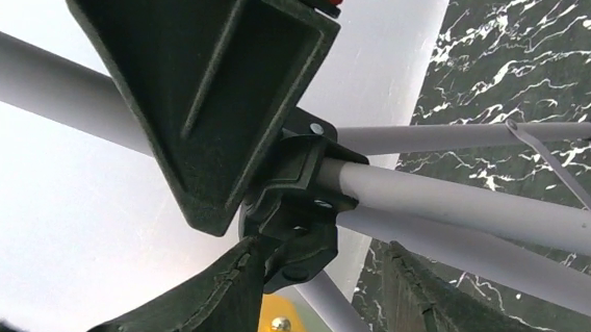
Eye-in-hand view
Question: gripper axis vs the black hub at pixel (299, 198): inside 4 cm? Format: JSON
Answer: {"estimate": true}

